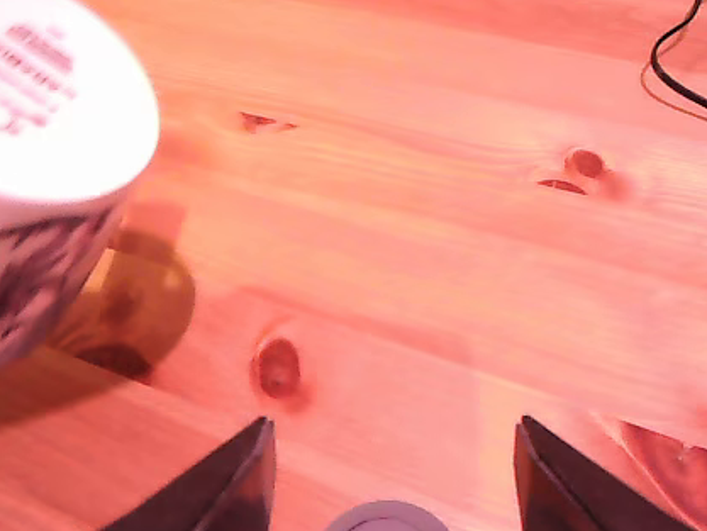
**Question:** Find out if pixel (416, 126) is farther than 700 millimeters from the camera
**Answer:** no

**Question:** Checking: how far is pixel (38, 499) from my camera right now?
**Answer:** ~241 millimeters

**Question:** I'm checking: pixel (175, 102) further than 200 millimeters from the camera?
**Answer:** yes

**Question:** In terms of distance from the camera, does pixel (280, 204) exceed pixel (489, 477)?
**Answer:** yes

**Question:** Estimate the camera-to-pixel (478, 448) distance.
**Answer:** ~238 millimeters

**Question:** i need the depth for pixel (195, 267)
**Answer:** ~302 millimeters

